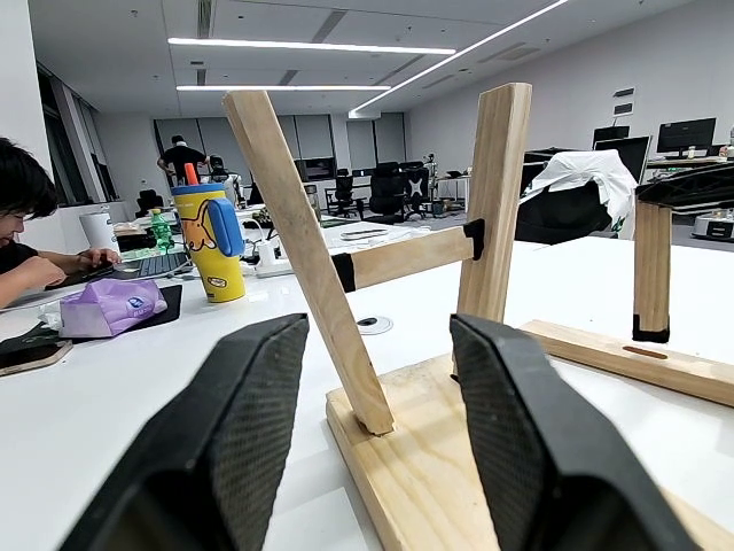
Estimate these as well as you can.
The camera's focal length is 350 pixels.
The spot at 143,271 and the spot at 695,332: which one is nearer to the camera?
The spot at 695,332

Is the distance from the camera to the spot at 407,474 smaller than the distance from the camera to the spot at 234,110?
No

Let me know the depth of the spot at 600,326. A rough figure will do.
About 40 cm

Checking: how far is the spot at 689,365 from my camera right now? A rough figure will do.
About 28 cm

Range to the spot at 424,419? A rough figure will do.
About 24 cm

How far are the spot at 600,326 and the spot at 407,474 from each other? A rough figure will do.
About 32 cm

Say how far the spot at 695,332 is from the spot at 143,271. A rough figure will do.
About 111 cm

